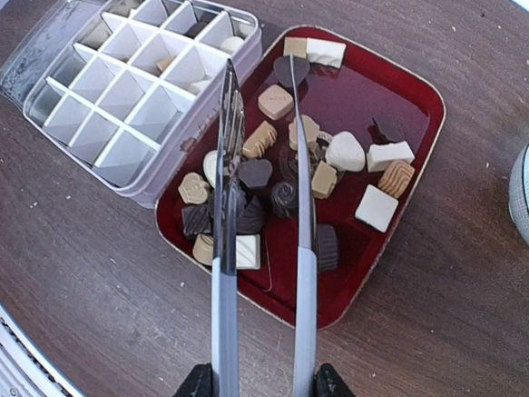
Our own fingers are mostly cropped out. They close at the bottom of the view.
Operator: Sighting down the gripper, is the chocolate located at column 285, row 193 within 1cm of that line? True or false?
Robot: False
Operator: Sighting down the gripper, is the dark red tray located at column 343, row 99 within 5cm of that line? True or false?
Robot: False
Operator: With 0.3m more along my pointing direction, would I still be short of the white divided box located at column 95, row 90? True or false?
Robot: False
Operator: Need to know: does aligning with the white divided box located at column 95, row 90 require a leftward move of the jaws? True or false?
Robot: True
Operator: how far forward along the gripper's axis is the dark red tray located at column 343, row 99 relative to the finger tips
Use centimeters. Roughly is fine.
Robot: 21
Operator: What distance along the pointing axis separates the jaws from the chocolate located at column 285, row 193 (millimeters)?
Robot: 151
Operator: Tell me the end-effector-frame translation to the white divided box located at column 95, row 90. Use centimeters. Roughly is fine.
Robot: left by 16, then up by 9, then forward by 22
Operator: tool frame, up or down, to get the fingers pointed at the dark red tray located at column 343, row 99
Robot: up
